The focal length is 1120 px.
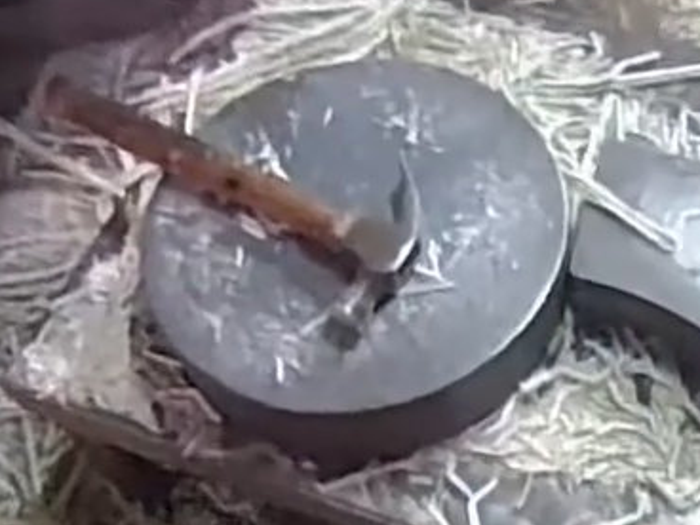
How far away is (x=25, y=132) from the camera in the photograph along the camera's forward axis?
3.675 ft

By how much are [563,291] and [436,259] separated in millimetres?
82

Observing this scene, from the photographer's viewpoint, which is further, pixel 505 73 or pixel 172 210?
pixel 505 73

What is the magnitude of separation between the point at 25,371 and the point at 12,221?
1.211 feet

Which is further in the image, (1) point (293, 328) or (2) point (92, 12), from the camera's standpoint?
(2) point (92, 12)

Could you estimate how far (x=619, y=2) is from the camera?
3.013ft

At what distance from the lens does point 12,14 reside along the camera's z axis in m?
1.155

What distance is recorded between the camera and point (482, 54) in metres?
0.818

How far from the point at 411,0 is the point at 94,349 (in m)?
0.347

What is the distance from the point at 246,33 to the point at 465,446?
1.262 feet

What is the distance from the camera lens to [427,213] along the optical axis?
671 mm

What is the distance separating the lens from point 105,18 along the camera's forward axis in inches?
46.59

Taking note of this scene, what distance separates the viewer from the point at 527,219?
666 millimetres

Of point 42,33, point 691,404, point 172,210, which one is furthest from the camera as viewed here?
point 42,33

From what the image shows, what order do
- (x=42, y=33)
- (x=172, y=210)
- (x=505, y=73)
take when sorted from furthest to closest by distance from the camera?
(x=42, y=33) → (x=505, y=73) → (x=172, y=210)

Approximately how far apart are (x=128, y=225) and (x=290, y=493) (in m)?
0.227

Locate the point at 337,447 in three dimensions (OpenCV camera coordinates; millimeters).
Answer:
(-7, 110, 666)

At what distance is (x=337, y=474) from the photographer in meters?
0.665

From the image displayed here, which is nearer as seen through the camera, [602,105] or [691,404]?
[691,404]

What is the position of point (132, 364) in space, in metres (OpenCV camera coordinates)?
(-0.135, 0.065, 0.728)

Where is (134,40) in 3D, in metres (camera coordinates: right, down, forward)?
(-0.216, -0.224, 1.199)

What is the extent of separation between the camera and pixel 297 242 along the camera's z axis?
26.94 inches

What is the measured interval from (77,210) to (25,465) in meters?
0.266
